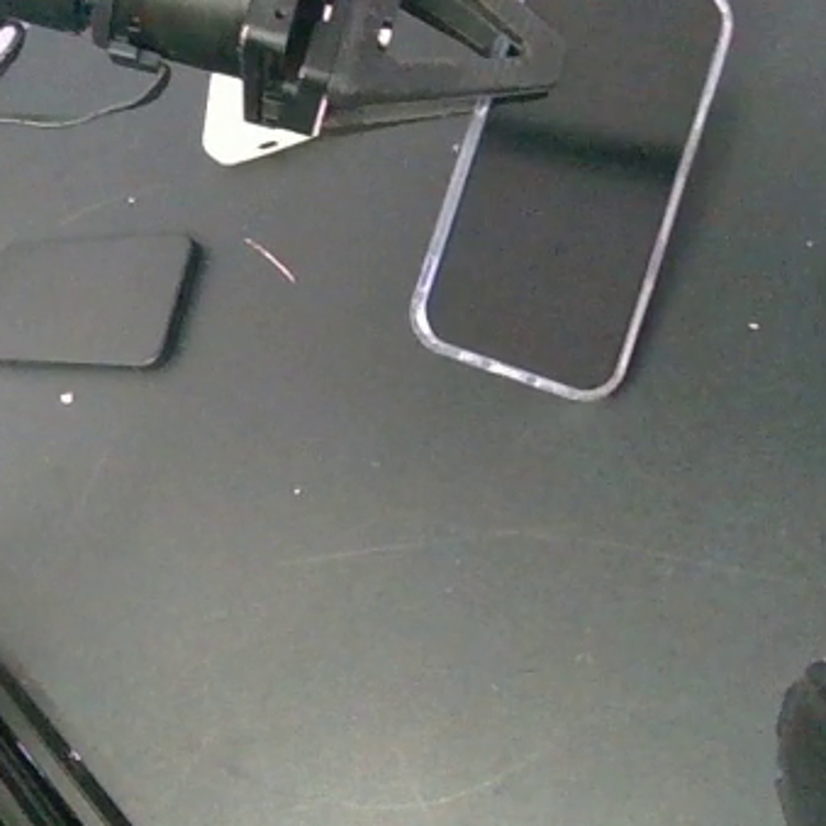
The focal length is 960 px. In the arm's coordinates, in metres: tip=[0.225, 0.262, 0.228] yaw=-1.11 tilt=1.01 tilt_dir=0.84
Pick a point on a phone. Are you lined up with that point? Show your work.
Phone: pixel (566, 186)
Where the gripper would land, going straight down: (733, 799)
Gap right in the image ≈ -0.018 m
Gap up in the image ≈ 0.207 m
Image right, in the arm's axes = (cos(yaw), sin(yaw)) = (cos(-1.11), sin(-1.11)) = (0.445, -0.896)
Image up, in the arm's axes = (-sin(yaw), cos(yaw)) = (0.896, 0.445)
Move = gap right * image right + gap up * image up = -0.018 * (0.445, -0.896) + 0.207 * (0.896, 0.445) = (0.177, 0.108) m
Goal = tip + move = (0.225, 0.262) + (0.177, 0.108) = (0.402, 0.370) m
Length of the move = sqrt(0.177^2 + 0.108^2) = 0.207 m
Lined up (within 0.02 m)? 0.207 >= 0.02, so no
